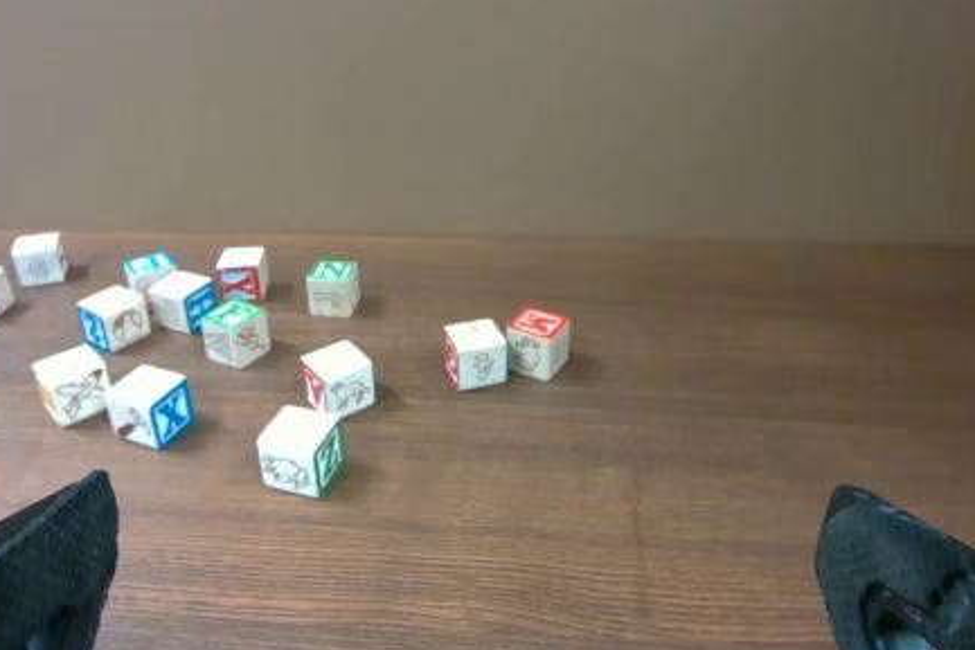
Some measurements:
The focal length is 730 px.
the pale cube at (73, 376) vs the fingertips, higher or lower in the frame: higher
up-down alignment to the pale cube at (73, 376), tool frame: down by 6.1in
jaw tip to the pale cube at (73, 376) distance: 14.5in
